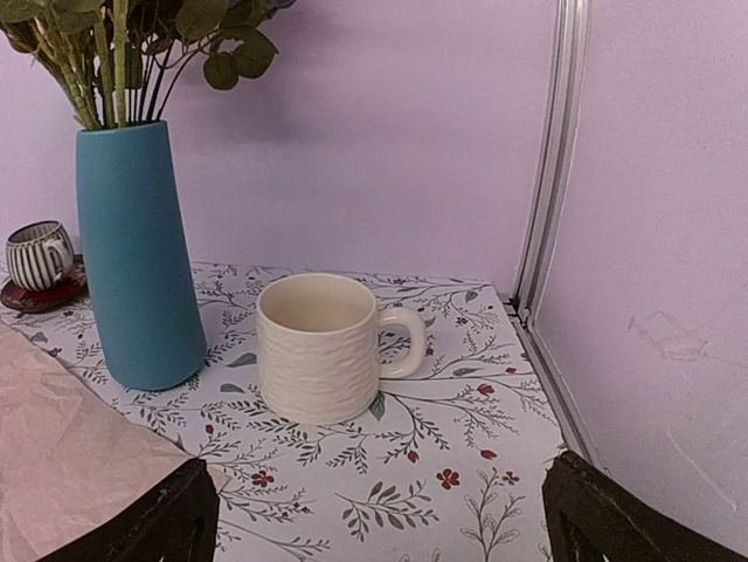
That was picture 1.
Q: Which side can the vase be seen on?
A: left
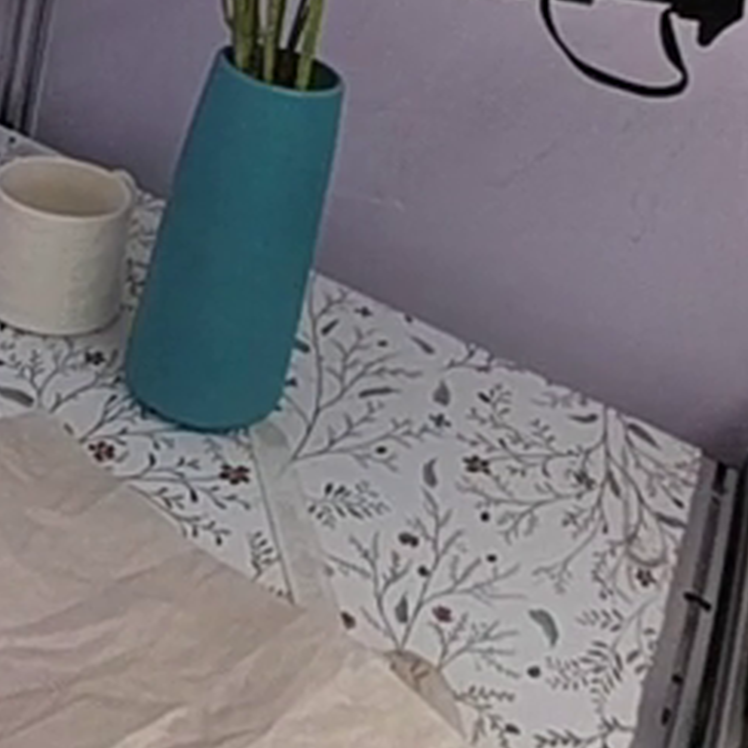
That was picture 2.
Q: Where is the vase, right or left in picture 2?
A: left
